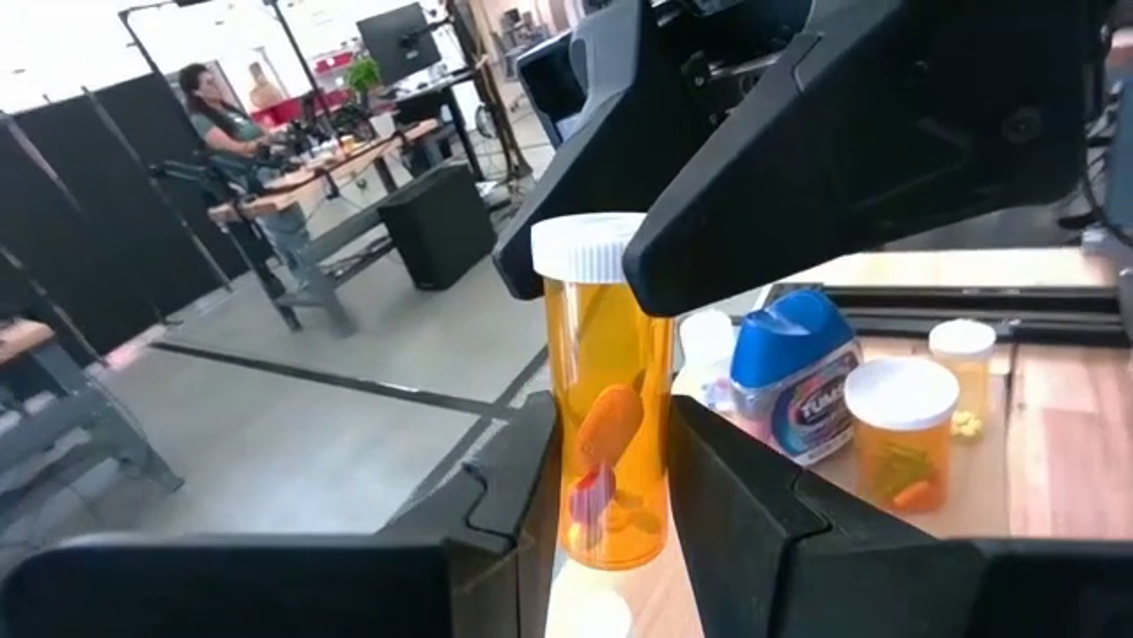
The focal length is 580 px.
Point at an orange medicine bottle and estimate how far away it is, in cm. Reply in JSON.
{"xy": [611, 342], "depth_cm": 9.3}
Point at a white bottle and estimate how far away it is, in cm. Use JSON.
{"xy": [701, 381], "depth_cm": 37.1}
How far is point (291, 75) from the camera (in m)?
4.14
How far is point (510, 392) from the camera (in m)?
2.26
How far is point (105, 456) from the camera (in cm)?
230.9
